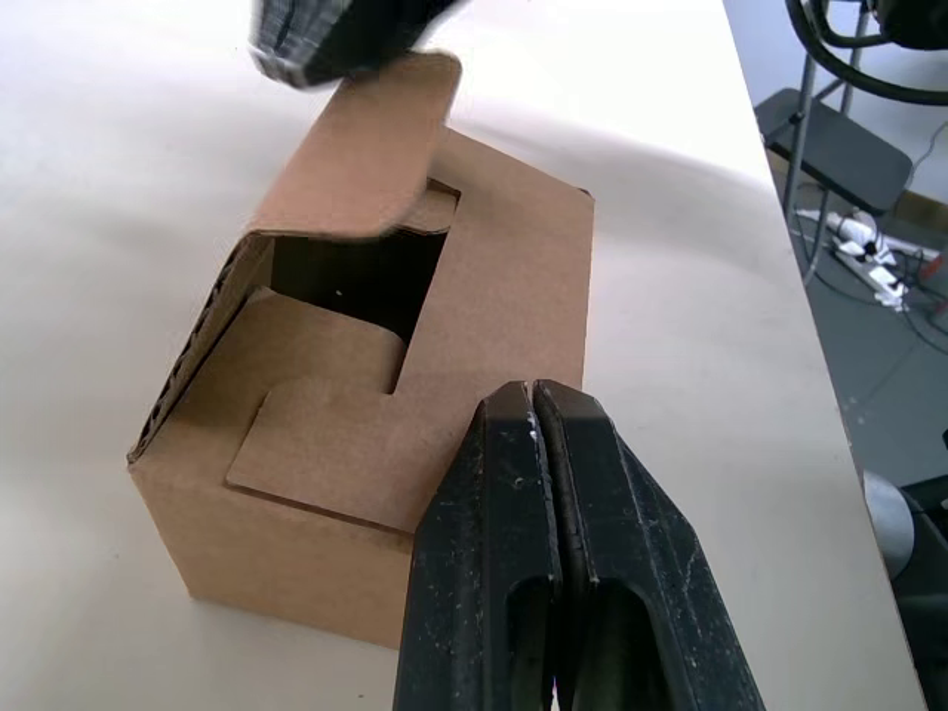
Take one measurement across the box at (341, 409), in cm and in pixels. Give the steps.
True size ≈ 11.8 cm
Edge pixels: (213, 599), (511, 159)
Size in pixels = sqrt((511 - 213)^2 + (599 - 159)^2) = 531 px
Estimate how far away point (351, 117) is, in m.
0.106
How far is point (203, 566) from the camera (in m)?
0.108
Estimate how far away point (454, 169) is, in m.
0.138
